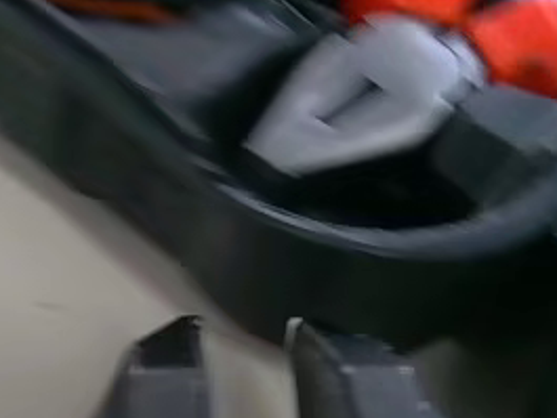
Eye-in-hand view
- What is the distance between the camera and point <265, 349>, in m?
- 0.129 m
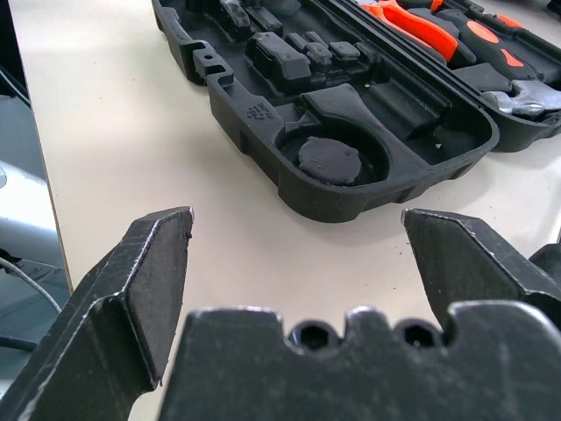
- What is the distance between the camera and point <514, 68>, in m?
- 0.256 m
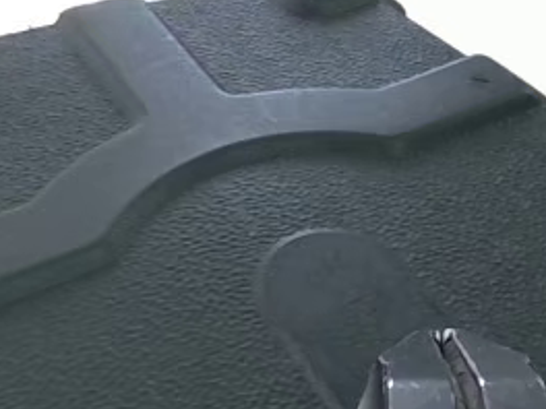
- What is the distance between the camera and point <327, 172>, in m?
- 0.133 m
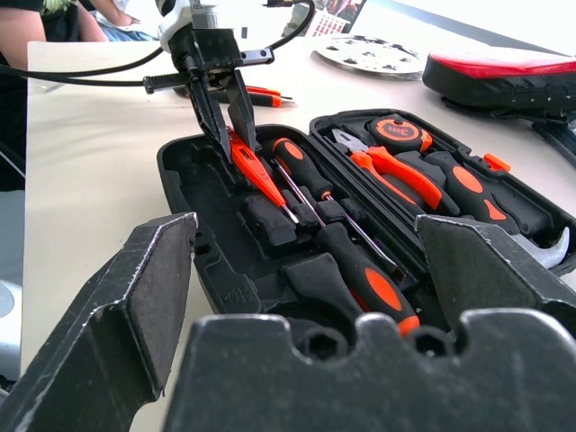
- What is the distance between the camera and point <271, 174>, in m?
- 0.306 m
